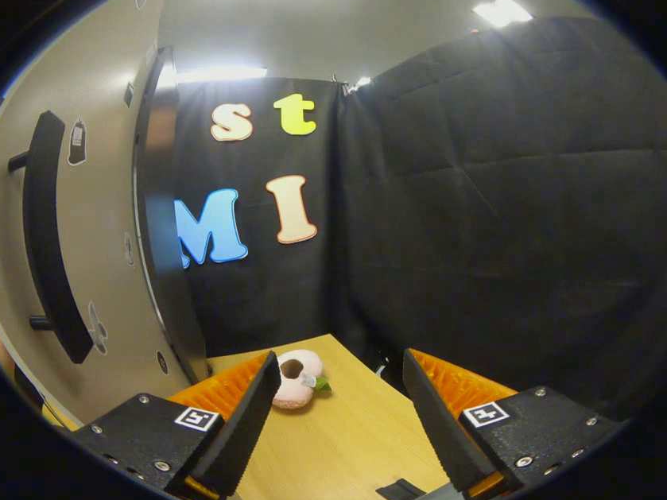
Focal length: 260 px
Q1. From this vantage point, how far off is the spot at pixel (342, 96) in cm? Number only.
A1. 108.6

Q2. Next: the spot at pixel (375, 136) or the spot at pixel (426, 127), which is closer to the camera?
A2. spot at pixel (426, 127)

Q3. Estimate how far from the lens the spot at pixel (253, 269) is. [cm] Number only.
A3. 91.9

Q4. how far away is the spot at pixel (344, 412) from the camera in this shot
[cm] Number only.
A4. 49.3

Q5. Please tell me the depth of the spot at pixel (495, 347) as seen from the camera. [cm] Number only.
A5. 58.2

Q6. I'd like the distance from the camera to the spot at pixel (490, 149). [cm] Number only.
A6. 56.0

